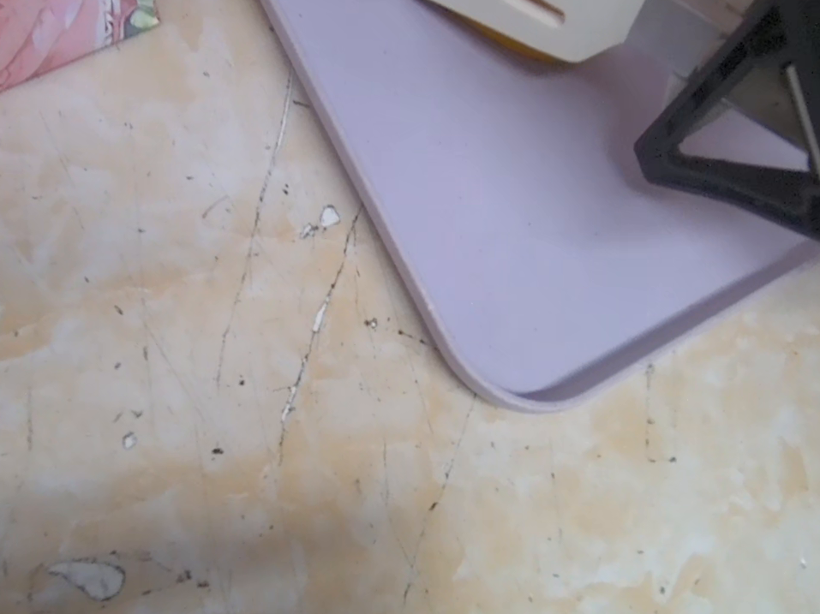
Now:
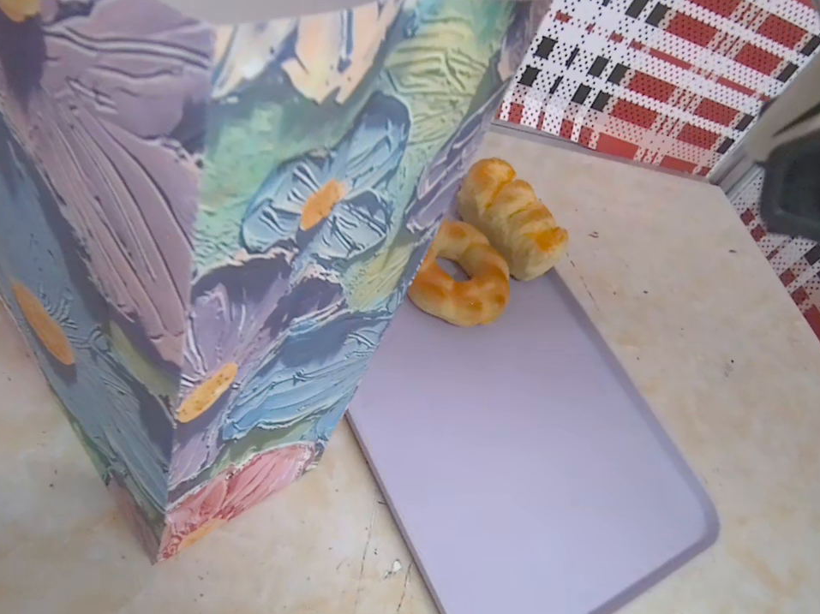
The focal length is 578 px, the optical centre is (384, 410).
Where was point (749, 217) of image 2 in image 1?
out of view
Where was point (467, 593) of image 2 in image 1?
[466, 266]
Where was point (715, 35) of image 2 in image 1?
out of view
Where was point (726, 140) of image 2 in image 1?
out of view
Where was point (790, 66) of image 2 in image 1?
out of view
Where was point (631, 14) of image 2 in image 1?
out of view
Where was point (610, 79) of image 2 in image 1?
out of view
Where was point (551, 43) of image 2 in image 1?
out of view
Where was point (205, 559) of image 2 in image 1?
out of view
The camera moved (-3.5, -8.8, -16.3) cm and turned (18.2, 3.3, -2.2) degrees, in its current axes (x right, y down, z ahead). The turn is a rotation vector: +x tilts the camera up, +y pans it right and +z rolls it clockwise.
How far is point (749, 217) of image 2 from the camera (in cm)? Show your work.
Same point in image 1: out of view, so can't triangulate
Depth by eye ≈ 84.0 cm
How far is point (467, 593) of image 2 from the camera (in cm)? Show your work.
Same point in image 1: (466, 266)
Lens distortion: small, but non-square pixels can throw off triangulation
Depth by eye ≈ 36.0 cm
